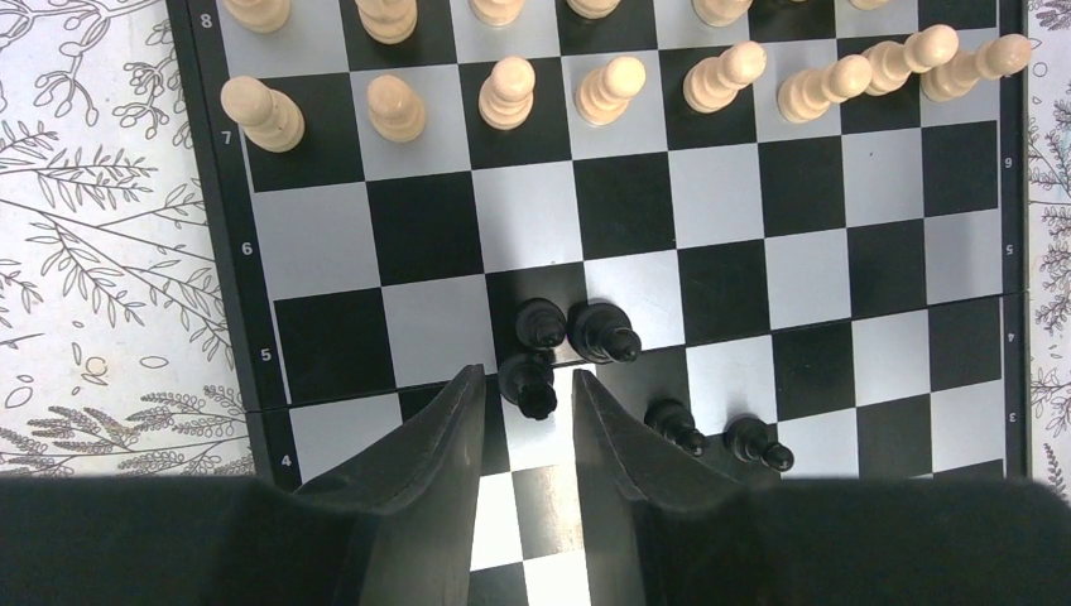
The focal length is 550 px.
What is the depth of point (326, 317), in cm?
16.3
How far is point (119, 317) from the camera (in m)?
0.168
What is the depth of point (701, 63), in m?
0.166
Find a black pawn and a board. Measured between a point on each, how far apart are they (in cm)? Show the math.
Black pawn: at (526, 373), depth ~ 16.8 cm
Board: at (801, 249), depth ~ 18.6 cm
Offset across the image ~ 10.3 cm
Depth offset = 18.6 - 16.8 = 1.8 cm
Straight-line distance = sqrt(offset across the image**2 + depth offset**2) = sqrt(10.3**2 + 1.8**2) = 10.5 cm
